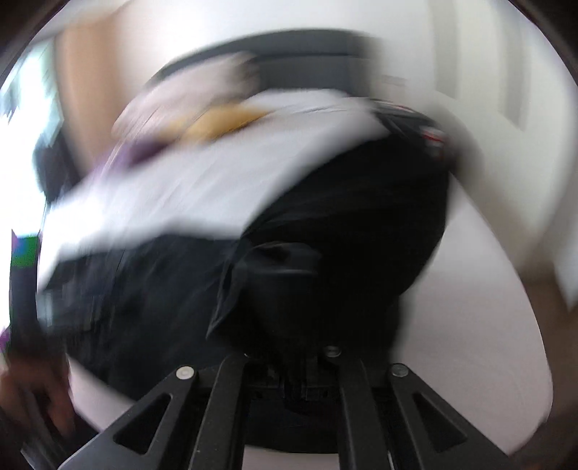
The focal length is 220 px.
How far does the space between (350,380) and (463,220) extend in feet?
1.459

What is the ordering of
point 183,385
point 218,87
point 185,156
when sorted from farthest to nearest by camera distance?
point 218,87, point 185,156, point 183,385

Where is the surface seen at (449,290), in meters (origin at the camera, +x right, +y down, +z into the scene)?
(0.223, 0.048, 0.247)

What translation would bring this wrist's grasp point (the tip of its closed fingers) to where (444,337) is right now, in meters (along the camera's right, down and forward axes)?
(0.181, 0.060, 0.073)

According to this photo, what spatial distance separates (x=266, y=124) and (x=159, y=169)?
0.606 meters

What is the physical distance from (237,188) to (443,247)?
0.451m

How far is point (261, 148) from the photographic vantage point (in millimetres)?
725

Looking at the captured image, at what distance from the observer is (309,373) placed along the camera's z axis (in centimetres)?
7.2

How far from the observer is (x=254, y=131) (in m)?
0.934

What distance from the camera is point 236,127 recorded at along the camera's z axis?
979mm

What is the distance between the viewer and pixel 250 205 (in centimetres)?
43.7

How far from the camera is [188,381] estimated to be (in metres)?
0.062

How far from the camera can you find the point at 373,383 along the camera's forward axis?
66mm

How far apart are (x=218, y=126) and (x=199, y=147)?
0.158 metres

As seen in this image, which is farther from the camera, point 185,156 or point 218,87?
point 218,87

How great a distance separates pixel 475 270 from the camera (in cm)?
26.2

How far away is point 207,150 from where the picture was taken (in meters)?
0.793

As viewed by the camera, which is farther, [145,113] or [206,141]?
[145,113]

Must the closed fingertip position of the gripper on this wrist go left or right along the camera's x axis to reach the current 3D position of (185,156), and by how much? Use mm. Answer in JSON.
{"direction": "left", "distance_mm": 434}

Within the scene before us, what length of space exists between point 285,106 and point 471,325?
1.651 metres

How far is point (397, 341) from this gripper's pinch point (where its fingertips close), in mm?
154

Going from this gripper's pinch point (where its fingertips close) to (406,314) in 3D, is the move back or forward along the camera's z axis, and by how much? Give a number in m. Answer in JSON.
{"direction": "forward", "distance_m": 0.102}

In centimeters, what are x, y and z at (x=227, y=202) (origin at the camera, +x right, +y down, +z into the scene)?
(-13.4, -11.4, 46.1)

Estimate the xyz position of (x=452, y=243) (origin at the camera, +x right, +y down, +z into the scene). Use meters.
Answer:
(0.279, -0.021, 0.307)

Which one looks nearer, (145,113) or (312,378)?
(312,378)

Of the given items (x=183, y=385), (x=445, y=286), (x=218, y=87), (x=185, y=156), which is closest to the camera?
(x=183, y=385)

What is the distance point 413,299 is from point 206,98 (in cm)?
177.1
